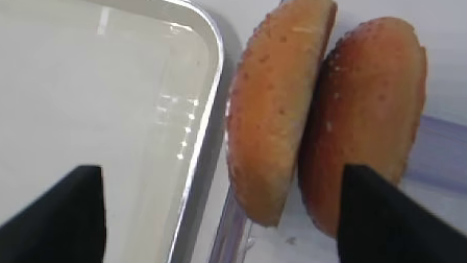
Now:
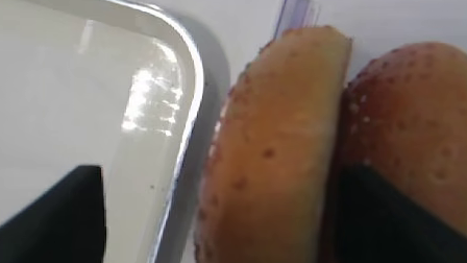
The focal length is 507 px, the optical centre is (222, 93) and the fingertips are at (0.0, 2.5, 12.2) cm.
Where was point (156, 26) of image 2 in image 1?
[182, 14]
